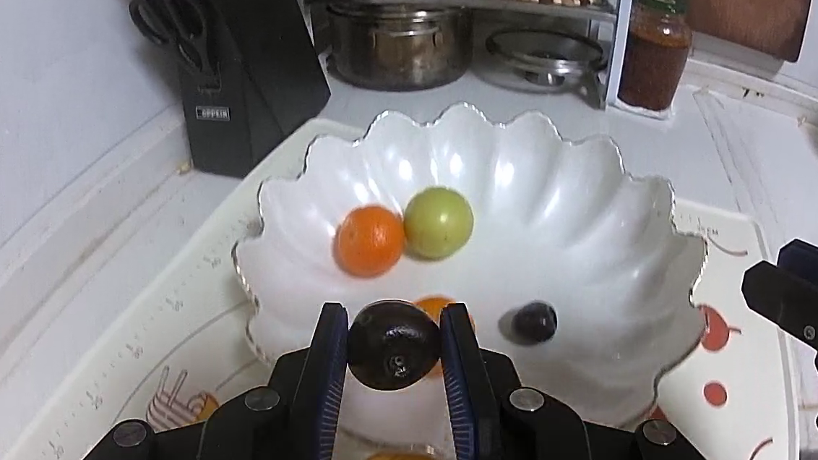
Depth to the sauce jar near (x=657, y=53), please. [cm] 44.8
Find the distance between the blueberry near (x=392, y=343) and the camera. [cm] 11.6
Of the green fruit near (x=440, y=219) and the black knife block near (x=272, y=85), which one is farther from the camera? black knife block
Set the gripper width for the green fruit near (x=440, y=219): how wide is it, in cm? 4.9
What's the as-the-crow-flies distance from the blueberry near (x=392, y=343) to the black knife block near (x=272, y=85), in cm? 34.7
